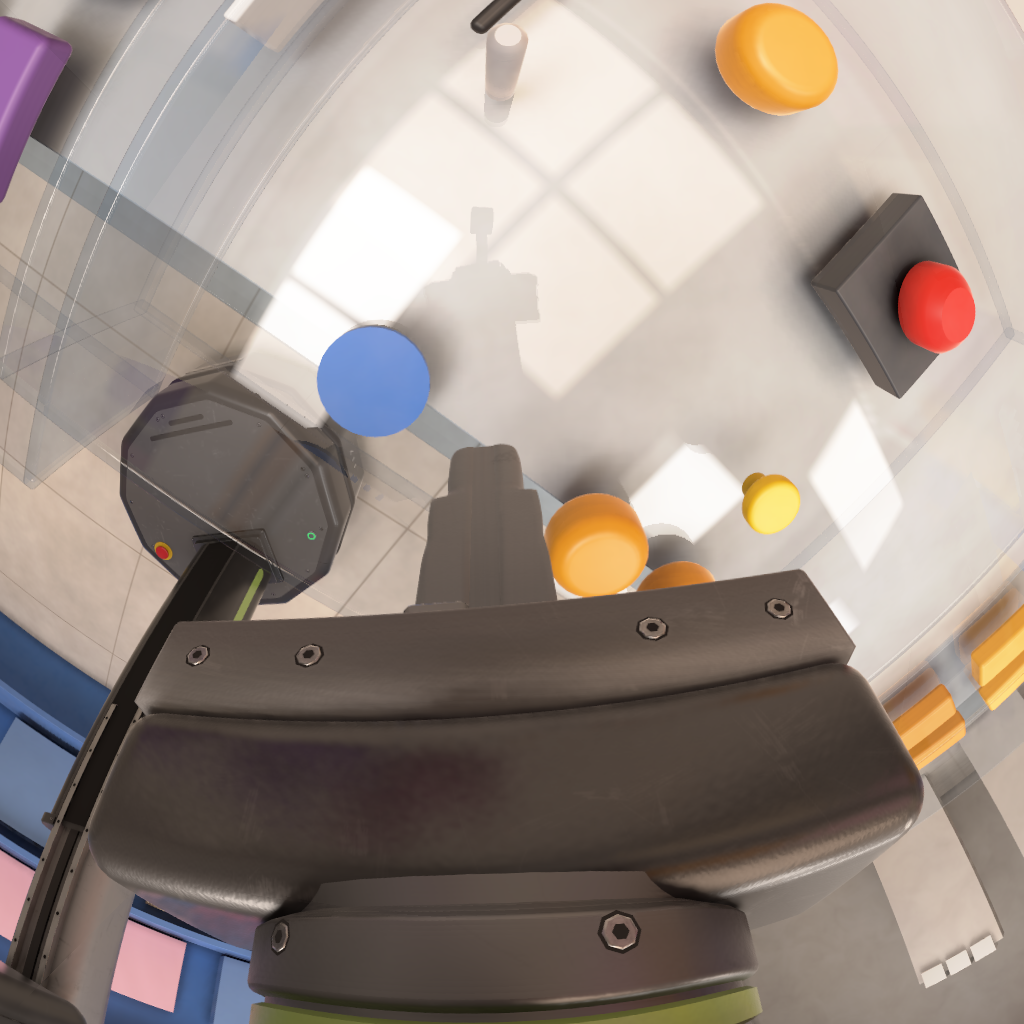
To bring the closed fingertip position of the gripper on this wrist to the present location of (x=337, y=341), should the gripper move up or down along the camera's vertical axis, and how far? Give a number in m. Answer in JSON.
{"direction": "up", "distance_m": 0.082}

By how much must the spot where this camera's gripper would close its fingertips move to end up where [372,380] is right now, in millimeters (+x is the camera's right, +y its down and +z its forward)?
(-71, -62, 115)

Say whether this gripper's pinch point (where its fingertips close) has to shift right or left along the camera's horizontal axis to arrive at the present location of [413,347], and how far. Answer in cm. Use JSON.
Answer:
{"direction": "left", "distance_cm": 4.6}

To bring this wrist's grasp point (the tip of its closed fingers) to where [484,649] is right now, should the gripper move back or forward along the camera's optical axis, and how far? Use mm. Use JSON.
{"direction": "back", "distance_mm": 93}

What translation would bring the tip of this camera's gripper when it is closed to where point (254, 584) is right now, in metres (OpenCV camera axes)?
(-0.478, 0.149, 0.728)

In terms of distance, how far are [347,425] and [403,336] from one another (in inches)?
2.49

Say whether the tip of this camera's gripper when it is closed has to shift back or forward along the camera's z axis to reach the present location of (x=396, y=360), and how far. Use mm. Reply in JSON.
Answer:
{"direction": "forward", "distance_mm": 111}

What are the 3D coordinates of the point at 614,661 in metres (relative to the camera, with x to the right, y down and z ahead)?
(0.014, 0.020, 0.067)

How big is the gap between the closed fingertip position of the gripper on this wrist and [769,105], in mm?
247

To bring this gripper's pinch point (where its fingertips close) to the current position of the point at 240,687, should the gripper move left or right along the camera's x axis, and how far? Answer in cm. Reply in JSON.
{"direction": "left", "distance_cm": 3.2}

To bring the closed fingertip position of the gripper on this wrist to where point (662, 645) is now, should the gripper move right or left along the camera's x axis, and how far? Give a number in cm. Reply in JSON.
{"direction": "right", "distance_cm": 2.9}

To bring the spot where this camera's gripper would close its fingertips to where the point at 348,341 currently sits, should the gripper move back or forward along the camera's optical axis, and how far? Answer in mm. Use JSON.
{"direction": "forward", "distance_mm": 103}

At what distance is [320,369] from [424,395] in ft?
0.204

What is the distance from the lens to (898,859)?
2.399 metres

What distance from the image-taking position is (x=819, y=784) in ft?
0.150

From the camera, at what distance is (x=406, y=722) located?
6.2cm

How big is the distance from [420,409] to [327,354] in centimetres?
6.2

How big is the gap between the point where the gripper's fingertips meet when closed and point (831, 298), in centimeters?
25.2

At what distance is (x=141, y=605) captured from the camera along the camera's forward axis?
1367mm

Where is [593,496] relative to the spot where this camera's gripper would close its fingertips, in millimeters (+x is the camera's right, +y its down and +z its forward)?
(59, 2, 157)
